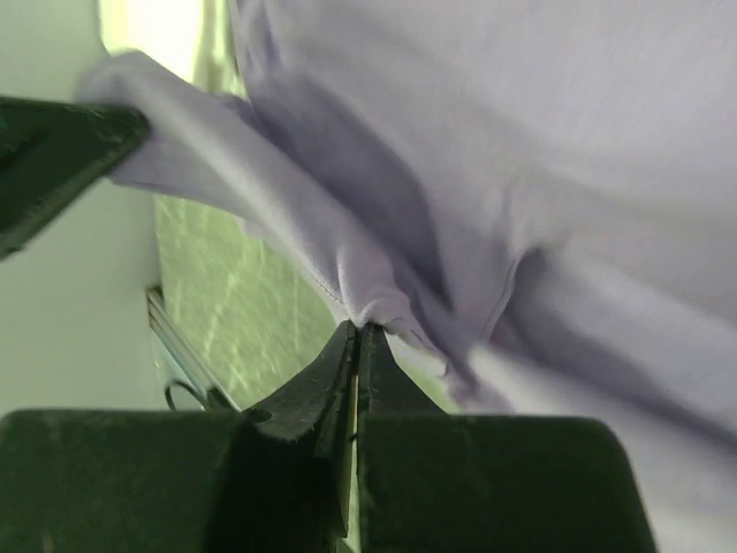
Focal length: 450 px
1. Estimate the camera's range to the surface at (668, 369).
Approximately 0.165 meters.
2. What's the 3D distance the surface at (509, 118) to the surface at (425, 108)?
I get 0.045 meters.
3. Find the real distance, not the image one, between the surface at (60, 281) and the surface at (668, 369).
It's about 0.637 meters.
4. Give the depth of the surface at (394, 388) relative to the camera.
About 0.089 meters from the camera.
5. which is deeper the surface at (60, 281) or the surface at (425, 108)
The surface at (60, 281) is further away.
